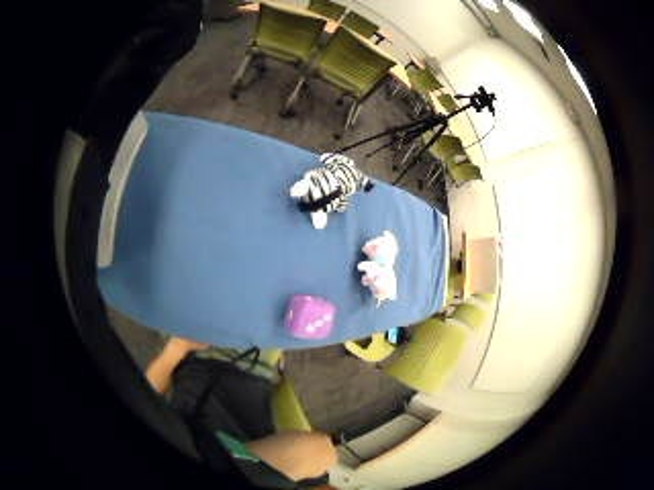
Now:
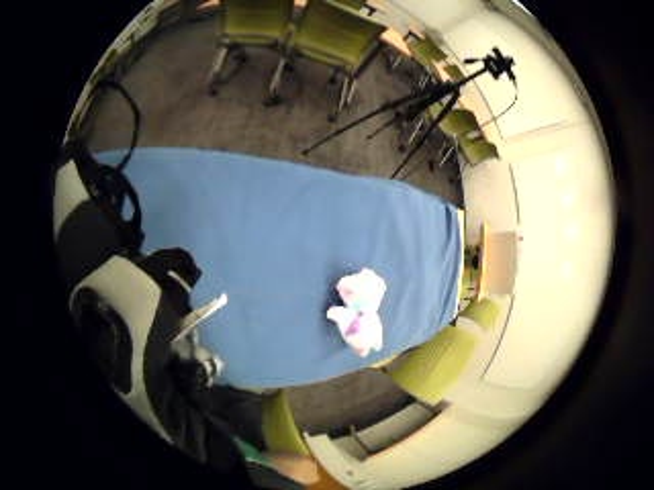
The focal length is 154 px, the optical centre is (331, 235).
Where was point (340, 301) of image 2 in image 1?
[366, 258]
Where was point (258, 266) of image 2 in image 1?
[311, 224]
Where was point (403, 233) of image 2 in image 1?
[403, 221]
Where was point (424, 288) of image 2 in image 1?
[419, 267]
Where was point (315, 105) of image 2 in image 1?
[324, 122]
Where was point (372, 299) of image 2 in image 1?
[390, 256]
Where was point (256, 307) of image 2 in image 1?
[305, 257]
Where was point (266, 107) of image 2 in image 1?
[282, 118]
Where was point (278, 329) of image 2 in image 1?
[318, 279]
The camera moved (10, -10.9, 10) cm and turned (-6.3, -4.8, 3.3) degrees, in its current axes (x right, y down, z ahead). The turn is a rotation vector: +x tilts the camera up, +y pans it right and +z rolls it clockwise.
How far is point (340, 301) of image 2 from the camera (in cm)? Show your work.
Match in image 1: (366, 258)
Lens distortion: small
With the camera's turn undone = (366, 258) rotated by (6.3, 4.8, -3.3) degrees = (380, 239)
Shift in y = 239 - 301 = -62 px
Pixels from centre = 239 - 235 = 4 px
Depth = (focal length * move down - pixels from centre * move ahead) / shift = (154 * (-10.9) - 4 * 10) / (-62) = (-1678.6 - 40) / (-62) = -1718.6 / (-62) = 27.7 cm
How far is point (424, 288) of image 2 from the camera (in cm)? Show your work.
Match in image 1: (419, 267)
Lens distortion: too large to triangulate
Depth ≈ 38.2 cm
